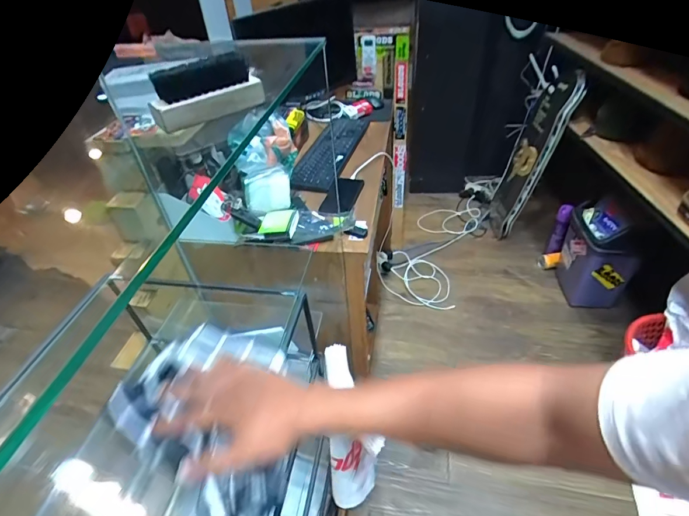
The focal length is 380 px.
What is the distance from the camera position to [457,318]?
164.1cm

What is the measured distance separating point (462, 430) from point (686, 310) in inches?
46.35

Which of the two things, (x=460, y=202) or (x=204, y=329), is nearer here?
(x=204, y=329)

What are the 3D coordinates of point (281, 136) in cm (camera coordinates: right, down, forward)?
(-14.7, -28.3, 89.3)

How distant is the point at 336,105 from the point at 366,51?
0.928ft

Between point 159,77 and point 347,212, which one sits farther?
point 347,212

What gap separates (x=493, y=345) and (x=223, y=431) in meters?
1.334

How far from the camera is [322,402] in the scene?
0.392 m

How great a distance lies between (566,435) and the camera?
12.37 inches

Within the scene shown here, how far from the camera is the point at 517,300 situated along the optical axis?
1670 millimetres

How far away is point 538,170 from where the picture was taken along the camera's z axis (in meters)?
1.692

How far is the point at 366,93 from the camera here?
1559mm

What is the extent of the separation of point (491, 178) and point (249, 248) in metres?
2.012

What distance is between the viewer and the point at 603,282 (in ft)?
4.900

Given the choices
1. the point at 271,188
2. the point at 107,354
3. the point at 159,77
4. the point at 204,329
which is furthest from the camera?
the point at 107,354

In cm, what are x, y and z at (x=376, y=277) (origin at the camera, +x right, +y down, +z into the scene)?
(14.6, 8.8, 172.8)

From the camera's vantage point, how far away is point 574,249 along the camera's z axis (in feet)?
5.067

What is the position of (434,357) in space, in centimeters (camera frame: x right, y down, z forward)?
(35.1, 39.0, 150.5)

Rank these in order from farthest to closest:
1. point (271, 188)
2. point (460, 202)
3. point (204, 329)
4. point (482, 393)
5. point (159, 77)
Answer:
1. point (460, 202)
2. point (271, 188)
3. point (204, 329)
4. point (482, 393)
5. point (159, 77)

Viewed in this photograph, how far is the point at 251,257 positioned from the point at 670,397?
0.765 m

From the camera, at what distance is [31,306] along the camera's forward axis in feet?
6.171

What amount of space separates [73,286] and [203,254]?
1.473 metres

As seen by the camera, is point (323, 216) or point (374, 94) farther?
point (374, 94)
